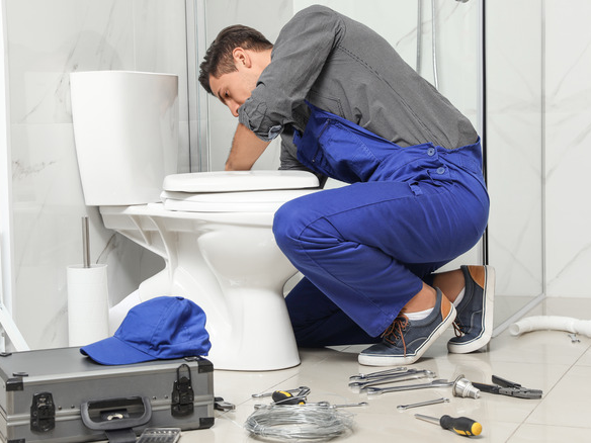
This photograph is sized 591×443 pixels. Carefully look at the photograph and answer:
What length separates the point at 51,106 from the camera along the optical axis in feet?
6.79

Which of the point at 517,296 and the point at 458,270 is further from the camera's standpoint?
the point at 517,296

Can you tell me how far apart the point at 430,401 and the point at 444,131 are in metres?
0.63

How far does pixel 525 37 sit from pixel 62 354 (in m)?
1.66

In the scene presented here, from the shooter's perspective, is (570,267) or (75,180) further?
(570,267)

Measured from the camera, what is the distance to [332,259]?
5.94 feet

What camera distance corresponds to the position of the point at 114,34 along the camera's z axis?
2.31m

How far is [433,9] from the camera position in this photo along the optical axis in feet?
7.09

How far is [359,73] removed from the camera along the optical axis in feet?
6.44

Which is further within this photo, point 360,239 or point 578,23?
point 578,23

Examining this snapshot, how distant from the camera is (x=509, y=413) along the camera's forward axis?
1555mm

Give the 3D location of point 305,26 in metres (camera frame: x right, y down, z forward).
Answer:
(0.02, -0.44, 1.94)

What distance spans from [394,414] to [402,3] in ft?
3.64

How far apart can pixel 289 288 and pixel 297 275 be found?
8cm

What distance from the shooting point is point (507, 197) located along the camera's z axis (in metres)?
2.42

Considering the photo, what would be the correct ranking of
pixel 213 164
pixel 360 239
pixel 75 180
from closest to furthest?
1. pixel 360 239
2. pixel 75 180
3. pixel 213 164

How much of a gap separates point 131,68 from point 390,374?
114 cm

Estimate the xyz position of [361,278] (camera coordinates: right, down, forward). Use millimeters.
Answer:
(142, 123, 1852)

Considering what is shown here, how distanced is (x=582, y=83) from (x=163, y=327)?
5.76 feet

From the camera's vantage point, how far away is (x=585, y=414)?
153 cm

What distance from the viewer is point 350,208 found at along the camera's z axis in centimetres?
180

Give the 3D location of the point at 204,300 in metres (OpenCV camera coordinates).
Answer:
(-0.22, 0.19, 2.11)

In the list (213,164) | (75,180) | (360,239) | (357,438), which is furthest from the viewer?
(213,164)
